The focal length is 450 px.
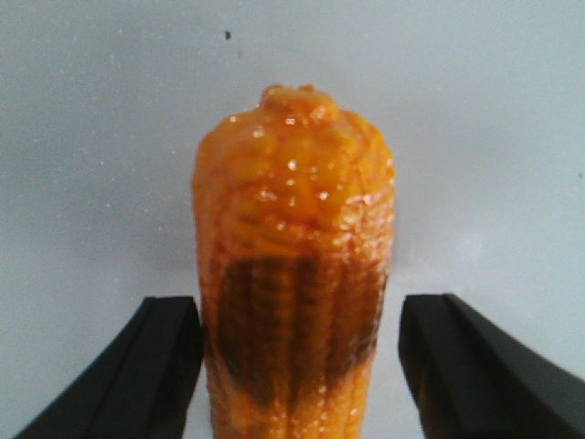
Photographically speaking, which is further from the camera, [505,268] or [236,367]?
[505,268]

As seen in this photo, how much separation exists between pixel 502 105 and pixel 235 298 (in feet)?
0.297

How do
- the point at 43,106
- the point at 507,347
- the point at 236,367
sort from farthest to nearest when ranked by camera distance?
the point at 43,106
the point at 236,367
the point at 507,347

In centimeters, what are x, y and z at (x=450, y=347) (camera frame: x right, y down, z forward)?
(3.2, 2.8, 9.1)

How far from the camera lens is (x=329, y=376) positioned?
10.3 centimetres

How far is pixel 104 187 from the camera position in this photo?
13.2cm

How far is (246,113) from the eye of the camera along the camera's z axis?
0.093 m

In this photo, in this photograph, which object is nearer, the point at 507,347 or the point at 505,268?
the point at 507,347

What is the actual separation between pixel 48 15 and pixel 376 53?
0.086m

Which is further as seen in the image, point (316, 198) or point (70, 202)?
point (70, 202)

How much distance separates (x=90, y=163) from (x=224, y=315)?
0.064 m

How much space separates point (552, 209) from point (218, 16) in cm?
11.1

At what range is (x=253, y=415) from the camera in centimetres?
10.7

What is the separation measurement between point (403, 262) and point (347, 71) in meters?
0.060

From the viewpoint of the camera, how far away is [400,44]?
121mm

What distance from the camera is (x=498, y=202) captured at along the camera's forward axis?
0.135m

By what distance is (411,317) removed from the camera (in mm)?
104

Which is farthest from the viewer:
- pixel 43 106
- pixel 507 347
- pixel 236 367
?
pixel 43 106

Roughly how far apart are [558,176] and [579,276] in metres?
0.035

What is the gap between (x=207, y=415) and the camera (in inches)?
6.09

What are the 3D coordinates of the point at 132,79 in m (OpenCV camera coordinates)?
(-0.043, -0.035, 0.123)

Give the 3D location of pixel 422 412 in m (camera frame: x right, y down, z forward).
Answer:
(0.028, 0.043, 0.096)

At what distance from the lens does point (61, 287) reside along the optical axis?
0.141 meters
